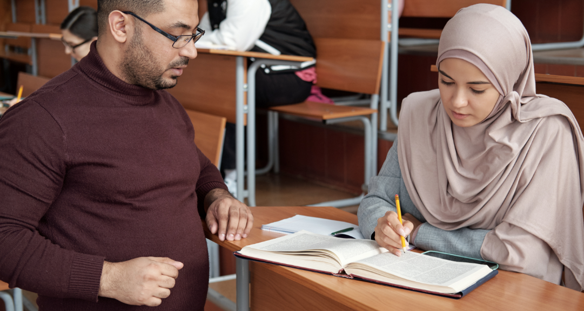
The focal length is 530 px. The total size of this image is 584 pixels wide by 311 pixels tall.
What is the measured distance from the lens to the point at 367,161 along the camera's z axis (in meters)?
2.82

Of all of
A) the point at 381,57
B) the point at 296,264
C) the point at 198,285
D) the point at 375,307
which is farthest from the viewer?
the point at 381,57

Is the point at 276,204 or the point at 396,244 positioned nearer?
the point at 396,244

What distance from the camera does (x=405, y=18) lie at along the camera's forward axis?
4.21 metres

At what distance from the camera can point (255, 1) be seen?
288 cm

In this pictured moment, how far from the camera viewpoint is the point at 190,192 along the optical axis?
53.3 inches

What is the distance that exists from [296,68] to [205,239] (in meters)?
1.82

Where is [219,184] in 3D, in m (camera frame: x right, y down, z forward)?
(-0.21, 0.08, 1.54)

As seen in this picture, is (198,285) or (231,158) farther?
(231,158)

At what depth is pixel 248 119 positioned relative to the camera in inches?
101

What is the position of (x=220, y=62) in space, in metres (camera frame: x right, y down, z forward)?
(-0.35, -0.45, 2.59)

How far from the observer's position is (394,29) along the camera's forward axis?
2.87 metres

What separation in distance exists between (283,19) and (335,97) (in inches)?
36.1

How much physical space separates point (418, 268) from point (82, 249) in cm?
70

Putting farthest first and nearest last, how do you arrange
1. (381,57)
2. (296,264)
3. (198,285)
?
(381,57), (198,285), (296,264)

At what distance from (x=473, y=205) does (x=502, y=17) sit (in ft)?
1.44

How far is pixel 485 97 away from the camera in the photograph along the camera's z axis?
1.18 meters

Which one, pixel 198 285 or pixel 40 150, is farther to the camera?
pixel 198 285

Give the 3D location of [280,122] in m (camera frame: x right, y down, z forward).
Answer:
(-0.08, -0.23, 3.76)

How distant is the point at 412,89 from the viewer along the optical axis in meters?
3.76

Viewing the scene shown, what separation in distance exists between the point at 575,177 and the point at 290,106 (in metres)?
1.93

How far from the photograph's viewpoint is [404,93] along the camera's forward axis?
3826 mm

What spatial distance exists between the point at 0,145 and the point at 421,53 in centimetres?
248
